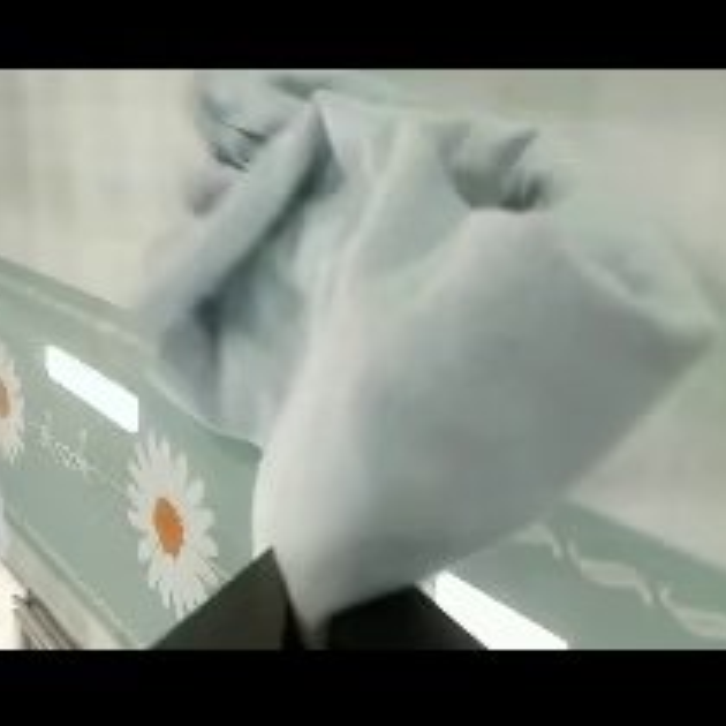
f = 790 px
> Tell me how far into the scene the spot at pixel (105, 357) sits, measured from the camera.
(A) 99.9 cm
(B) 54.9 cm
(B)
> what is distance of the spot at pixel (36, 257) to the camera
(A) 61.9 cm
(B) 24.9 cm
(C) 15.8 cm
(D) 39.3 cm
(A)
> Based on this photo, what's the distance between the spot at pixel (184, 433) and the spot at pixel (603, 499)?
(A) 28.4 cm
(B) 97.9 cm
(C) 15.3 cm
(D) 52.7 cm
(A)
